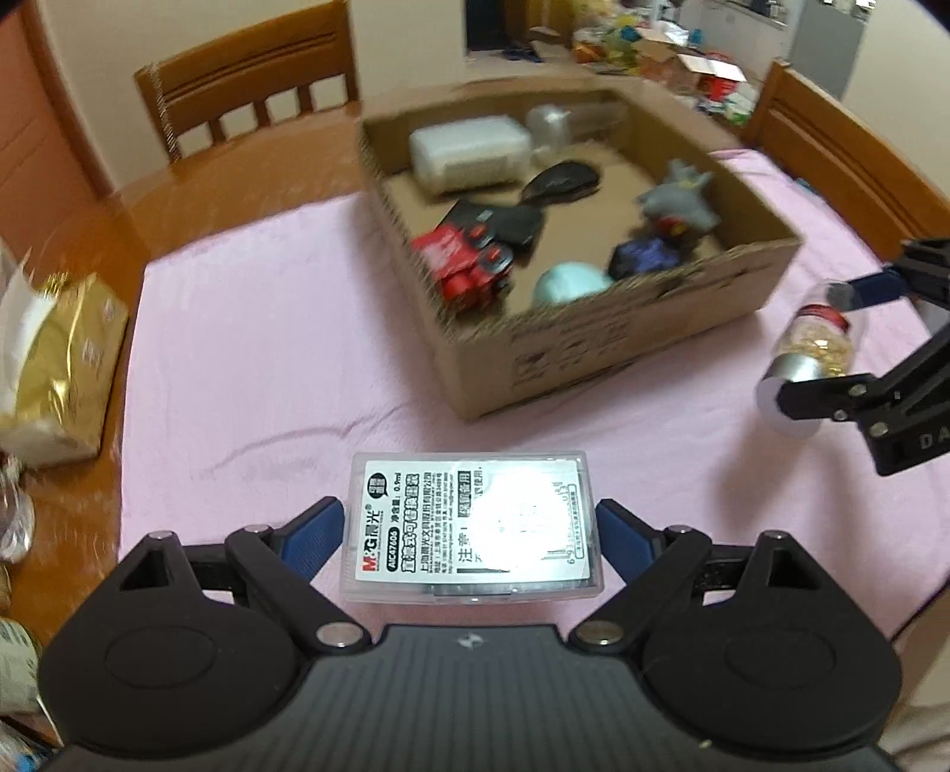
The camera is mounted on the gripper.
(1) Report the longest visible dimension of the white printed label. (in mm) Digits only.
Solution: 75
